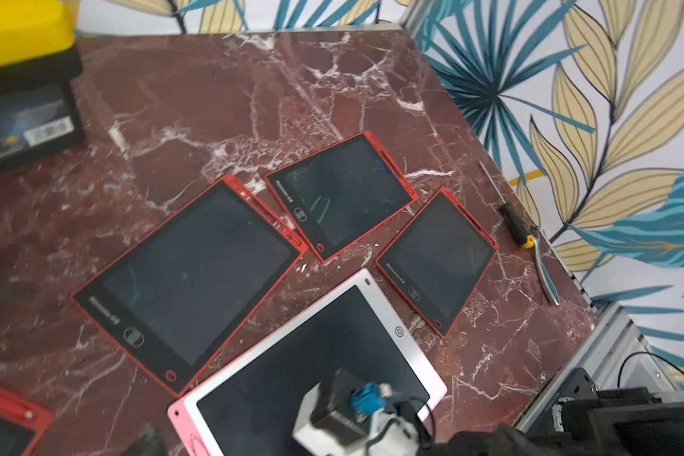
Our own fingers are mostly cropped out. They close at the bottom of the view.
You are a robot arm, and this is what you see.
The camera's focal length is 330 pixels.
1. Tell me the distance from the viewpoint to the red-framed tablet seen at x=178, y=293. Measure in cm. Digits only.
35.8
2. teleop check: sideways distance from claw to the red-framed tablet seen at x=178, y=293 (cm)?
left 16.4
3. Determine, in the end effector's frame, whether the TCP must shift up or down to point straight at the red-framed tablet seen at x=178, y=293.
down
